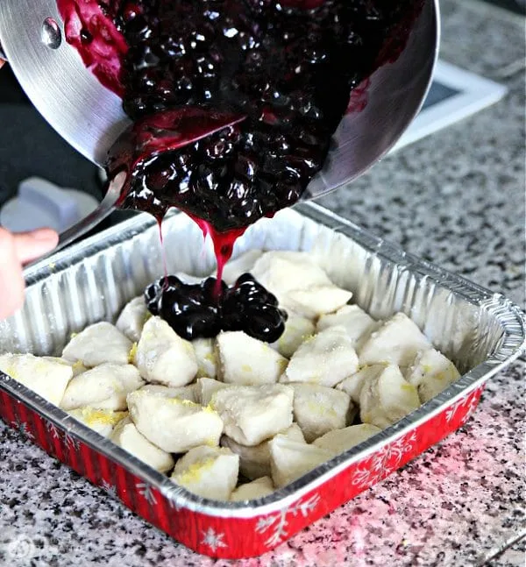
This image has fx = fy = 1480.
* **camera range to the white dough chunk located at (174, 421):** 59.5 cm.
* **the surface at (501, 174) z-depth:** 84.9 cm.
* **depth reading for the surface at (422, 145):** 87.5 cm.
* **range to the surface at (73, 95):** 63.0 cm.
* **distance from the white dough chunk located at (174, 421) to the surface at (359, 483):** 7.8 cm.
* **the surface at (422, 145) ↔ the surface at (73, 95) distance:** 30.0 cm.
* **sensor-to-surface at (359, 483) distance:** 58.7 cm.
